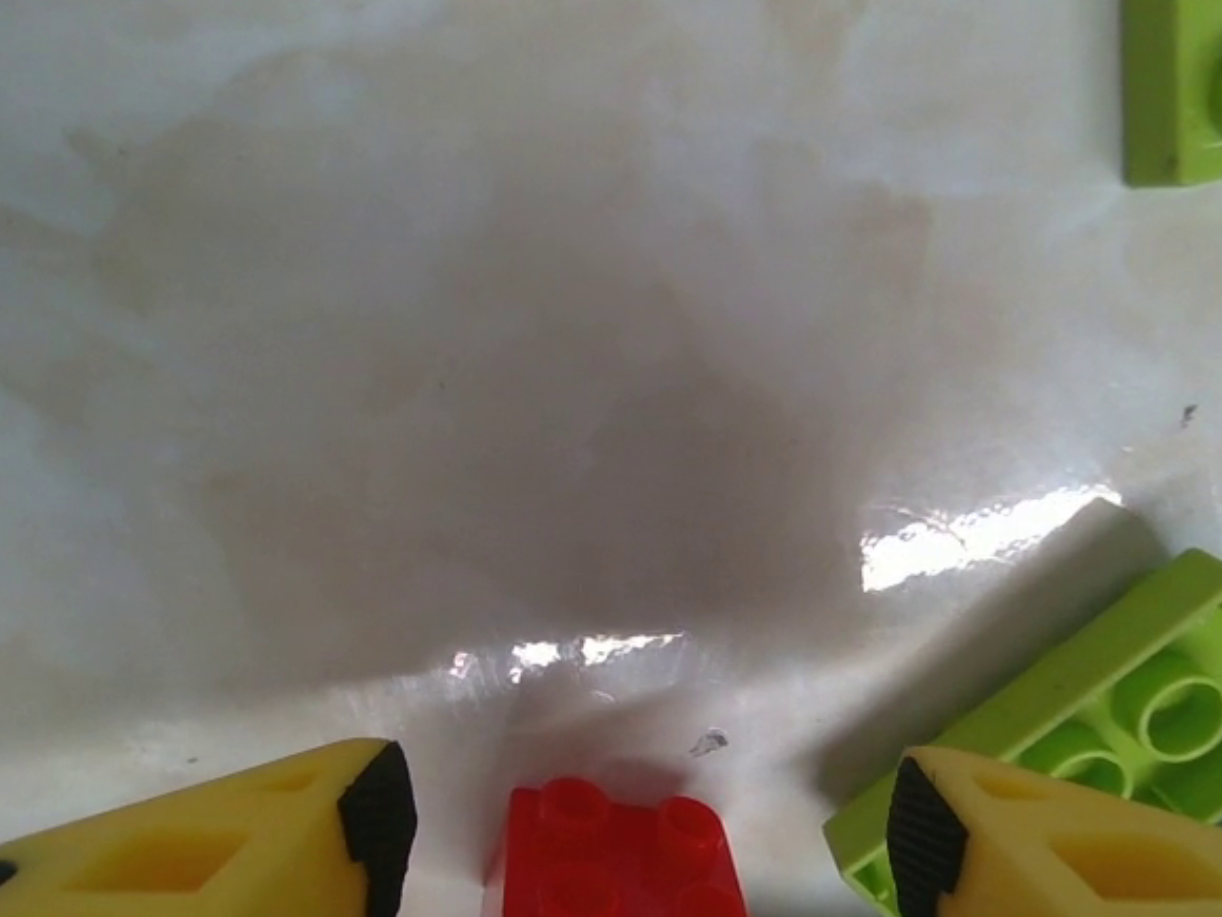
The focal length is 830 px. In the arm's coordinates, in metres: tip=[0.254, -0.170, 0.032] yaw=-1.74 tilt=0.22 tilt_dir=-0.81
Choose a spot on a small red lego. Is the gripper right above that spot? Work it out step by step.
Small red lego: pixel (626, 888)
Where the gripper would land: (630, 691)
Gap right in the image ≈ -0.003 m
Gap up in the image ≈ -0.013 m
Image right, in the arm's axes = (cos(yaw), sin(yaw)) = (cos(-1.74), sin(-1.74)) = (-0.168, -0.986)
Image up, in the arm's axes = (-sin(yaw), cos(yaw)) = (0.986, -0.168)
Move = gap right × image right + gap up × image up = -0.003 × (-0.168, -0.986) + (-0.013) × (0.986, -0.168) = (-0.012, 0.005) m
Target = tip + move = (0.254, -0.170) + (-0.012, 0.005) = (0.242, -0.165) m
Distance to move = √((-0.012)² + 0.005²) = 0.013 m
Lined up (within 0.02 m)? 0.013 < 0.02, so yes
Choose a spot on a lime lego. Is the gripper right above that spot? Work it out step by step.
Lime lego: pixel (1132, 707)
Where the gripper would land: (630, 691)
Gap right in the image ≈ 0.065 m
Gap up in the image ≈ 0.001 m
Image right, in the arm's axes = (cos(yaw), sin(yaw)) = (cos(-1.74), sin(-1.74)) = (-0.168, -0.986)
Image up, in the arm's axes = (-sin(yaw), cos(yaw)) = (0.986, -0.168)
Move = gap right × image right + gap up × image up = 0.065 × (-0.168, -0.986) + 0.001 × (0.986, -0.168) = (-0.010, -0.064) m
Target = tip + move = (0.254, -0.170) + (-0.010, -0.064) = (0.244, -0.234) m
Distance to move = √((-0.010)² + (-0.064)²) = 0.065 m
Lined up (within 0.02 m)? 0.065 ≥ 0.02, so no
